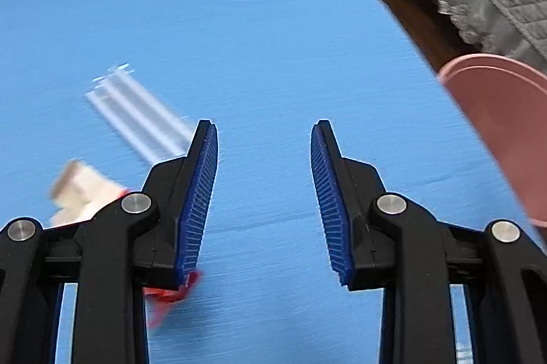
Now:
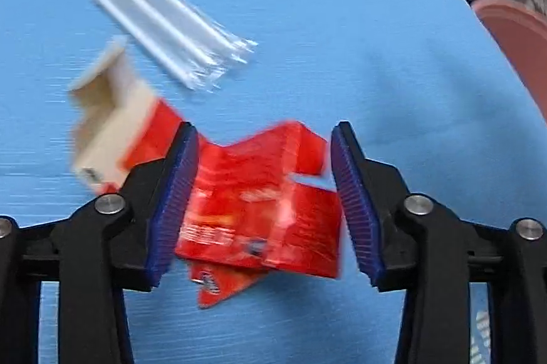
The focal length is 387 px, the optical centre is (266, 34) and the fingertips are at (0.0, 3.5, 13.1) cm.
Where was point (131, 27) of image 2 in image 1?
[117, 123]
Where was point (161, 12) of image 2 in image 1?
[141, 112]
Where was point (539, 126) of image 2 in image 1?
[499, 182]
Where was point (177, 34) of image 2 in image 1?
[153, 130]
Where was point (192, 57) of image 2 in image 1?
[166, 150]
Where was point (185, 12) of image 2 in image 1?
[161, 112]
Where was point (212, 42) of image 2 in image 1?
[181, 137]
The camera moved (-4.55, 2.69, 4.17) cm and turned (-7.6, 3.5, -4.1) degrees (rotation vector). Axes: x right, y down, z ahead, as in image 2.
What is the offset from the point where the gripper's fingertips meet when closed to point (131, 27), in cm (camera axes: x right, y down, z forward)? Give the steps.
Same point in image 1: (117, 123)
Lens distortion: too large to triangulate
Estimated depth ≈ 20.8 cm
Right of the camera ≈ -7.6 cm
Down from the camera ≈ -0.4 cm
From the fingertips = (right, down, depth) − fingertips = (-7.6, -0.4, 20.8) − (0.0, 3.5, 13.1) = (-7.6, -3.9, 7.7) cm
Between the fingers? no
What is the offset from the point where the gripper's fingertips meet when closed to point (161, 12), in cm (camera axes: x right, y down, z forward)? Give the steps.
Same point in image 1: (141, 112)
Lens distortion: too large to triangulate
Estimated depth ≈ 21.5 cm
Right of the camera ≈ -6.0 cm
Down from the camera ≈ -1.3 cm
From the fingertips = (right, down, depth) − fingertips = (-6.0, -1.3, 21.5) − (0.0, 3.5, 13.1) = (-6.0, -4.8, 8.4) cm
Between the fingers? no
